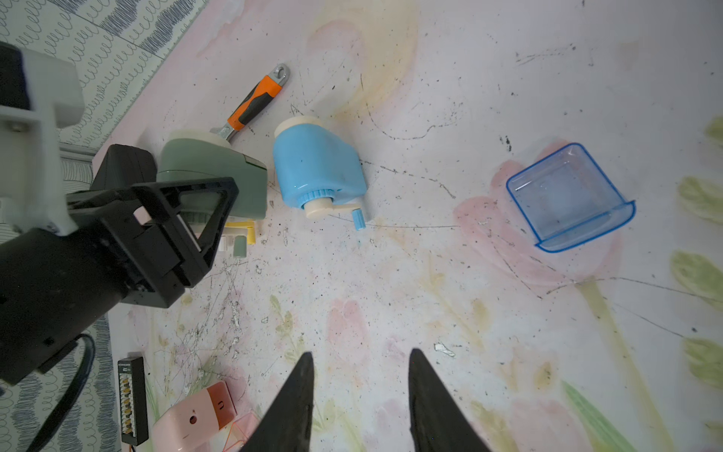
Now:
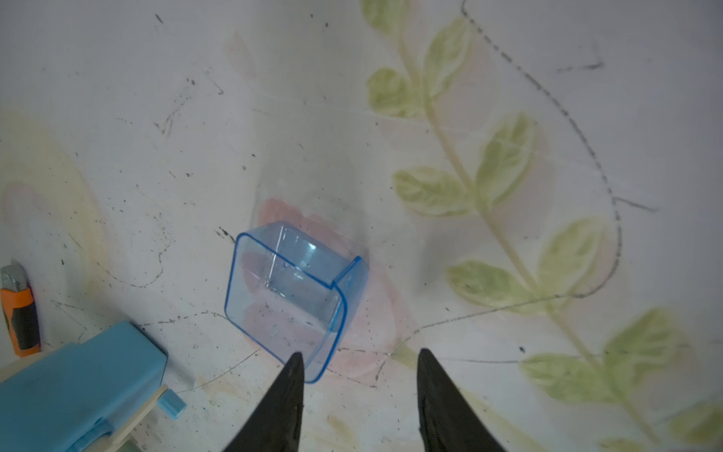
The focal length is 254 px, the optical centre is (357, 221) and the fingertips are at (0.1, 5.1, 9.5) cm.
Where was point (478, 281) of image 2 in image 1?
[695, 270]
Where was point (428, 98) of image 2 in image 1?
out of view
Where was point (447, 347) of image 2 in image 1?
[631, 300]
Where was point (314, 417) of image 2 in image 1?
[462, 294]
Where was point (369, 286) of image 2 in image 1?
[599, 232]
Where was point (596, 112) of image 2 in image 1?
out of view
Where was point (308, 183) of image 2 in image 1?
[610, 148]
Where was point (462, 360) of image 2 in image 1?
[636, 314]
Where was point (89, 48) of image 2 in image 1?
out of view
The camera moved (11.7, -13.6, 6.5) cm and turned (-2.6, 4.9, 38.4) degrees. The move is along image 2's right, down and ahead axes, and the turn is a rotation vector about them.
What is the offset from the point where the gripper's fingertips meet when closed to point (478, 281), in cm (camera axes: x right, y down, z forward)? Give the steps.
Same point in image 1: (695, 270)
Lens distortion: small
Corrected for the turn = (695, 270) rotated by (2.6, -4.9, -38.4) degrees = (604, 61)
Disparity in y = 61 − 281 = -220 px
Pixels from centre = 61 − 221 = -160 px
Depth = (focal length × move down − pixels from centre × move ahead) / disparity = (254 × (-13.6) − (-160) × 6.5) / (-220) = (-3454.4 − (-1040)) / (-220) = -2414.4 / (-220) = 11.0 cm
Right of the camera ≈ 5.3 cm
Down from the camera ≈ 2.4 cm
Offset = (right, down, depth) − fingertips = (5.3, 2.4, 11.0) − (0.1, 5.1, 9.5) = (5.2, -2.7, 1.5) cm
Between the fingers? no
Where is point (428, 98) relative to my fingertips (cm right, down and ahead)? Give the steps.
Same point in image 1: out of view, so can't triangulate
Depth ≈ 9.6 cm
Right of the camera ≈ 2.7 cm
Down from the camera ≈ -4.3 cm
Offset = (right, down, depth) − fingertips = (2.7, -4.3, 9.6) − (0.1, 5.1, 9.5) = (2.6, -9.4, 0.1) cm
Between the fingers? no
